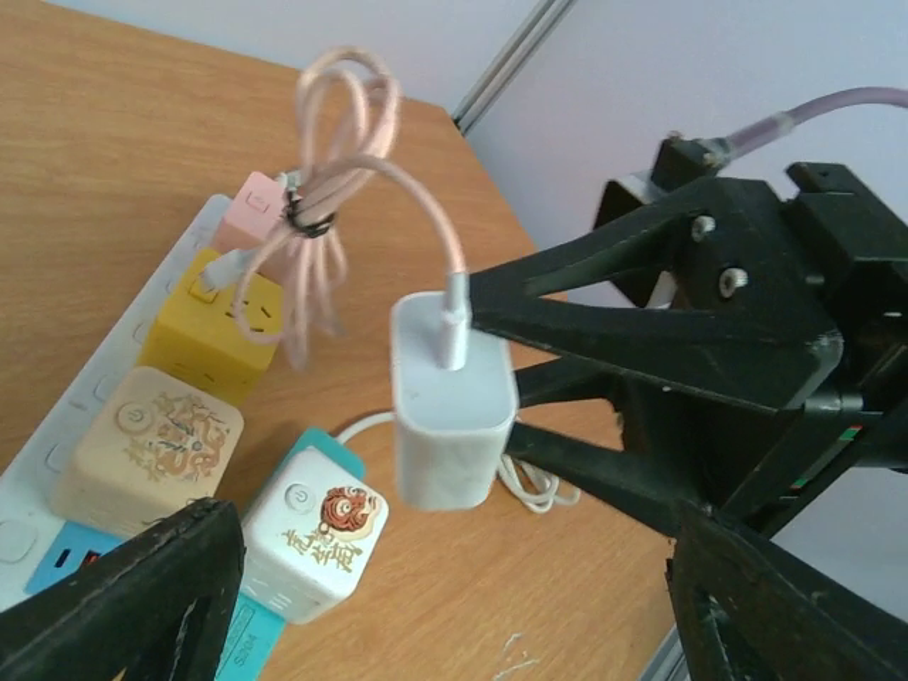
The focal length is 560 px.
**Question:** For someone standing across from the camera and looking straight back at it, is the white power strip at pixel 30,528 to the right or left of the white charger at pixel 456,414?
(A) right (B) left
**Answer:** (A)

**Question:** Which direction, left or right in the image, do you nudge the white power strip at pixel 30,528 to move it farther from the white charger at pixel 456,414?
(A) left (B) right
**Answer:** (A)

**Question:** Going from the bottom of the image toward the top, which do you get to later: the white charger at pixel 456,414 or the white power strip at pixel 30,528?
(A) the white charger (B) the white power strip
**Answer:** (A)

**Question:** In the OpenGL convention, where the camera looks down the negative z axis, which object has the more negative z value, the white charger at pixel 456,414 or the white power strip at pixel 30,528?
(A) the white power strip (B) the white charger
**Answer:** (A)

**Question:** If the camera may only move in a straight line, which of the white power strip at pixel 30,528 or the white charger at pixel 456,414 is the longer trip to bump?
(A) the white charger (B) the white power strip
**Answer:** (B)

